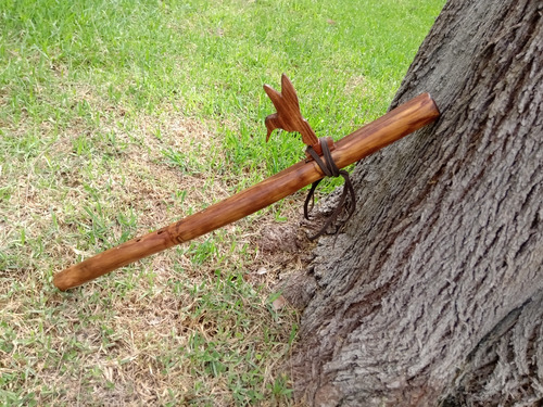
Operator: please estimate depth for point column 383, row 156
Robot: Approx. 0.933 m
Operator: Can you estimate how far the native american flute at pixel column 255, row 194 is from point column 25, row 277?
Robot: Approx. 0.426 m
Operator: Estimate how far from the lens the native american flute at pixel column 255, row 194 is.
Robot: Approx. 0.815 m
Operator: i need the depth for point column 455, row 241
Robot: Approx. 0.763 m
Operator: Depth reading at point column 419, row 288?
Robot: Approx. 0.803 m
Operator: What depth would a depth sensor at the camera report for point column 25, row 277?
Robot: Approx. 0.972 m
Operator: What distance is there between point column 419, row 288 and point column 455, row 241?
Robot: Approx. 0.084 m
